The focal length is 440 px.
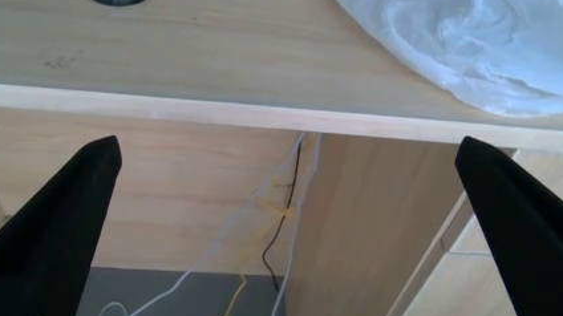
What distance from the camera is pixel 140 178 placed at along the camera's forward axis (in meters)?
0.973

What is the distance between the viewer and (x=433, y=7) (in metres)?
0.322

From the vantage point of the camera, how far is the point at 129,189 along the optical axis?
0.992 m

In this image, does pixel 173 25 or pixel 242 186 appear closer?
pixel 173 25

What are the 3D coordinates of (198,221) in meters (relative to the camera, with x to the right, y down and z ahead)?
(-0.209, 0.161, 1.087)

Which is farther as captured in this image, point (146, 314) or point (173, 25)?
point (146, 314)

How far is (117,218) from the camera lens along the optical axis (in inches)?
41.79

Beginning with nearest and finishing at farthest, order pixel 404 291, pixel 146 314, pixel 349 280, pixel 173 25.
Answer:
1. pixel 173 25
2. pixel 404 291
3. pixel 349 280
4. pixel 146 314

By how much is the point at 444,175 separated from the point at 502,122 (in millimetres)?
122

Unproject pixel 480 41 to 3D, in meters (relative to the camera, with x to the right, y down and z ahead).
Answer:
(0.135, -0.079, 0.305)

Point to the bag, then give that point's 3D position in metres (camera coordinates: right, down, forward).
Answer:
(499, 0), at (0.143, -0.103, 0.294)

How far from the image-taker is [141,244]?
1.142 meters

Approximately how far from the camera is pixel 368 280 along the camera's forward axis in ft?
1.950

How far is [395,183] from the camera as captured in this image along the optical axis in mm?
527

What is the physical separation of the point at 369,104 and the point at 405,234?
239 mm

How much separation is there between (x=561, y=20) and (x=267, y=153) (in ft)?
2.285

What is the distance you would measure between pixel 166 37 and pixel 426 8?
19.9 cm

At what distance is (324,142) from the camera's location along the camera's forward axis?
886mm
